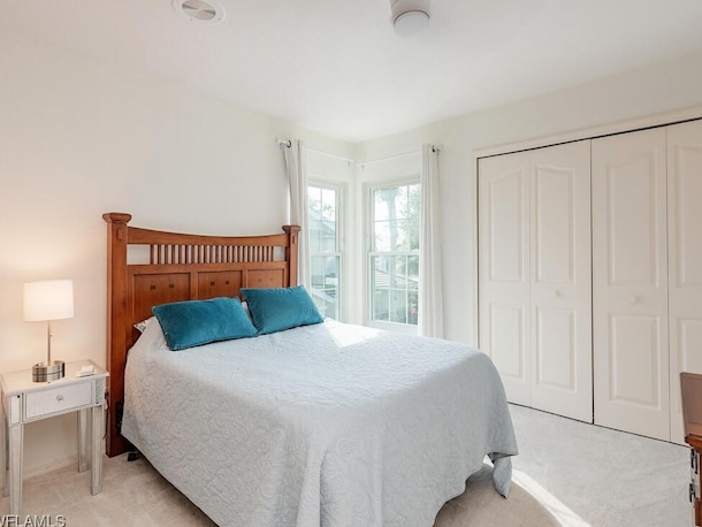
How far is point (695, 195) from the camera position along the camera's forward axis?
262cm

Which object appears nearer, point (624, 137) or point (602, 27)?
point (602, 27)

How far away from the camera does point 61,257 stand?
243cm

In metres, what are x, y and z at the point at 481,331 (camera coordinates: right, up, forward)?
(1.19, -0.62, 3.63)

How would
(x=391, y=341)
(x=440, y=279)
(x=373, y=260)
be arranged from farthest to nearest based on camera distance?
(x=373, y=260) → (x=440, y=279) → (x=391, y=341)

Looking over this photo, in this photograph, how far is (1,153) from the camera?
2227mm

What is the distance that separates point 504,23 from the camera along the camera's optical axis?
7.16 feet

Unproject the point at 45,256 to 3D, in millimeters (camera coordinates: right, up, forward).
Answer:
(-1848, 45, 2375)

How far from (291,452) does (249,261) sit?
2201 mm

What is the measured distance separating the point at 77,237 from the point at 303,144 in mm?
2035

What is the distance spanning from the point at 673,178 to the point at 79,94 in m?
3.94

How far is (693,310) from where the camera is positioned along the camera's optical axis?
264cm

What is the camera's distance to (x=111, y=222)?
252 centimetres

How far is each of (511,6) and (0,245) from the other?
10.0 feet

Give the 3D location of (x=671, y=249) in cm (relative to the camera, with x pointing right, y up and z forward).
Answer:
(215, 10, 270)

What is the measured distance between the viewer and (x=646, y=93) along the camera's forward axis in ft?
9.14

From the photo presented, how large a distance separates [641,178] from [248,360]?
291 cm

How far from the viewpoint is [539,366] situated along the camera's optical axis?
3315mm

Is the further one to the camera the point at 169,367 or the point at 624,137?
the point at 624,137

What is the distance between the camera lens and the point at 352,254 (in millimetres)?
4532

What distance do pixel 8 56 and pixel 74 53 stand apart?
1.14ft

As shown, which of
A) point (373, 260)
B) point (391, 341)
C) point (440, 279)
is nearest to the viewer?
point (391, 341)

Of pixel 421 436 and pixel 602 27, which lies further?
pixel 602 27
